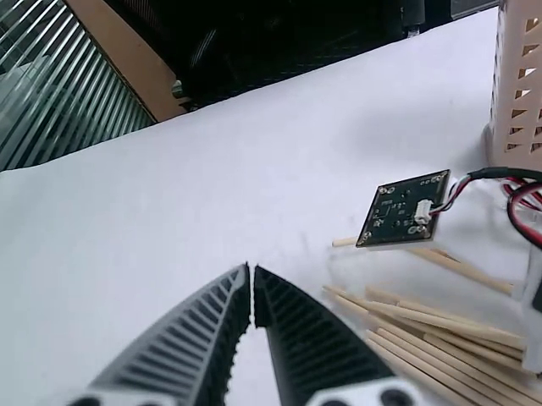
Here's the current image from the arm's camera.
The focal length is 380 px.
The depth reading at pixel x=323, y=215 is 315 mm.
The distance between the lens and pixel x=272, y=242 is 318 mm.
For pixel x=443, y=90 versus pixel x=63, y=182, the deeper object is pixel x=63, y=182.
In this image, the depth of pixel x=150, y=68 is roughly 906 mm.
